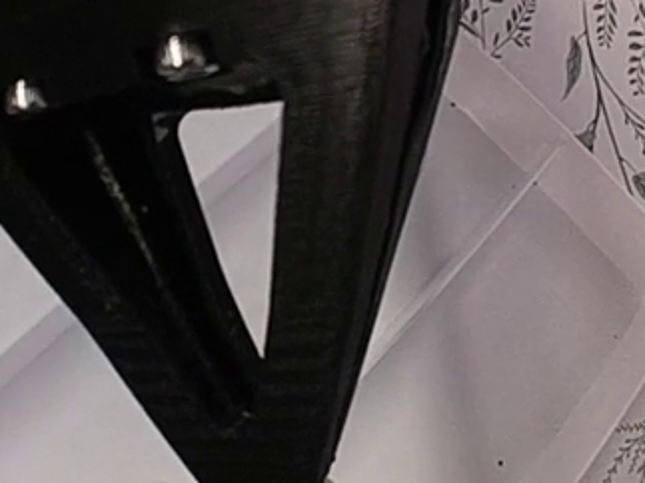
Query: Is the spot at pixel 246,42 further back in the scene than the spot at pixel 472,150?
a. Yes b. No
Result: b.
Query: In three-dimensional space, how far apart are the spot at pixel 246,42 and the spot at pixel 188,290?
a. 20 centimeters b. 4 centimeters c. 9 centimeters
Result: b.
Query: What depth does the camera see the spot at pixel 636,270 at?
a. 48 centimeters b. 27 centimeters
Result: b.
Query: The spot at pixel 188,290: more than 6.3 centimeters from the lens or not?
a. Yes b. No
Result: a.
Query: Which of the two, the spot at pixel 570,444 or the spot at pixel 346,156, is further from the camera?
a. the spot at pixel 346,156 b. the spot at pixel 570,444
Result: b.
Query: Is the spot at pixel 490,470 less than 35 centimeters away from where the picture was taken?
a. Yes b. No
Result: a.
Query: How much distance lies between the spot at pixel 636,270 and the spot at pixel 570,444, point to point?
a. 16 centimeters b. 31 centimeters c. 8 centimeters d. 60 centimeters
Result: c.
